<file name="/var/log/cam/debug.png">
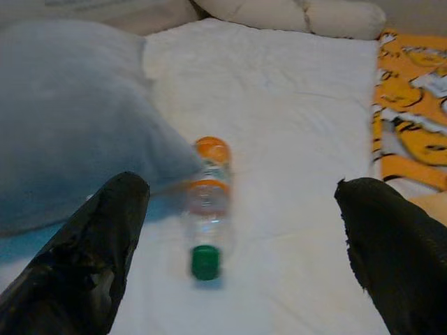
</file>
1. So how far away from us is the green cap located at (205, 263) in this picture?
10.3 inches.
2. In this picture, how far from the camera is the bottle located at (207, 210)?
12.4 inches.
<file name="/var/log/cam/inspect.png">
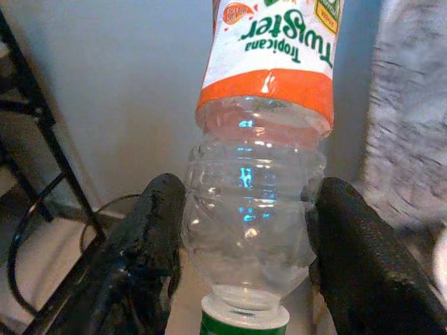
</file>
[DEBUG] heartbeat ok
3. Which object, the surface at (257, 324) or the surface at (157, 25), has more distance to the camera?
The surface at (157, 25).
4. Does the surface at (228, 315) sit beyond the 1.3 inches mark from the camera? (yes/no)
Yes.
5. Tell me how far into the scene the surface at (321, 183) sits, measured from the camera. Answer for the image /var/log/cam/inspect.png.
3.5 inches.
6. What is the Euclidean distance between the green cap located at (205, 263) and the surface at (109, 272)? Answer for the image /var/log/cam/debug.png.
8.1 inches.
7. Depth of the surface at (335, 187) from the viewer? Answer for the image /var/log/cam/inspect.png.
3.4 inches.
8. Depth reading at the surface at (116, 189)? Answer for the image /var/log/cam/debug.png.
3.3 inches.
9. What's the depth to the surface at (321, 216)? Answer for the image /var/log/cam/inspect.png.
3.4 inches.
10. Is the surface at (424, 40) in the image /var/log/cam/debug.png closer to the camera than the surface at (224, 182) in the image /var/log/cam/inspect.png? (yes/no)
No.
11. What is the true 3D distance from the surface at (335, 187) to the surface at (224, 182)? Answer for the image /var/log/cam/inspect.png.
1.3 inches.
